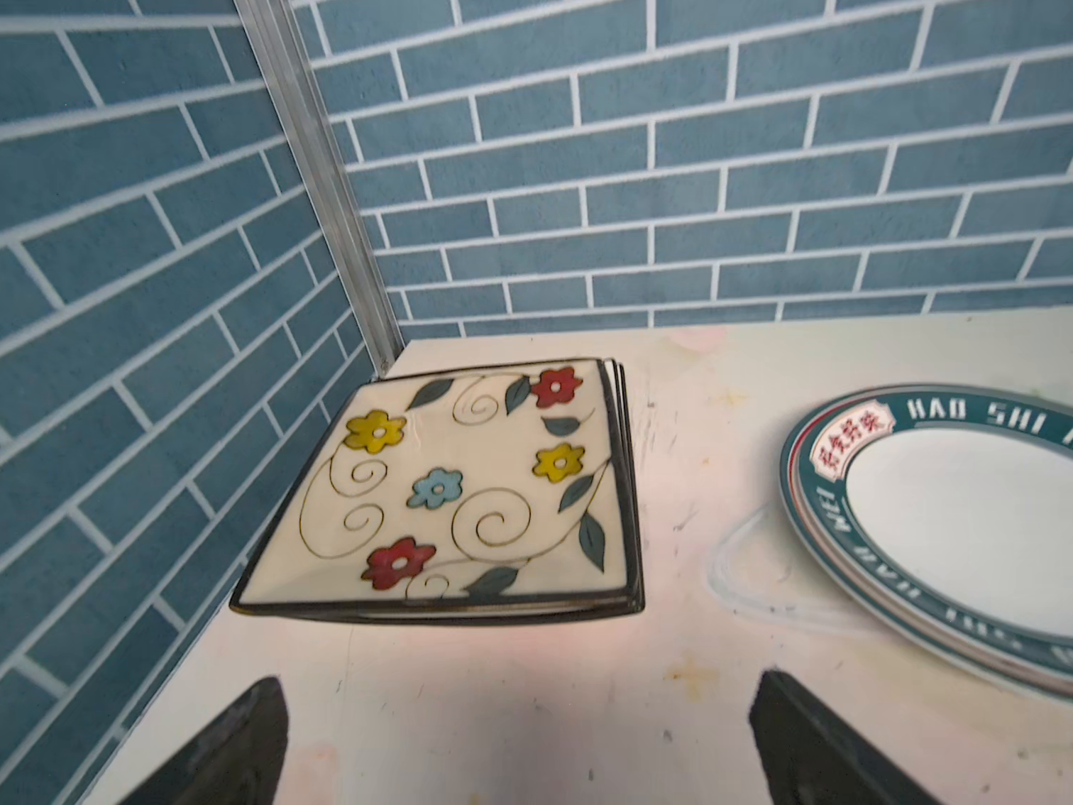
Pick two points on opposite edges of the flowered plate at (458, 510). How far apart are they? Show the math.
Actual span ~ 22.5 cm
Edge pixels: (281, 509), (633, 484)
Apparent span = sqrt((633 - 281)**2 + (509 - 484)**2) = 353 px
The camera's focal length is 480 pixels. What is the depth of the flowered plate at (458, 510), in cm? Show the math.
Depth = focal length * actual span / apparent span = 480 * 22.5 / 353 = 30.6 cm
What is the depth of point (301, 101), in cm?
44.6
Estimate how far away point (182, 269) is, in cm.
35.4
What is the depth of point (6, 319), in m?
0.256
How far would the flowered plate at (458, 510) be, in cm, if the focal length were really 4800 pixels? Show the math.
Depth = focal length * actual span / apparent span = 4800 * 22.5 / 353 = 305.9 cm
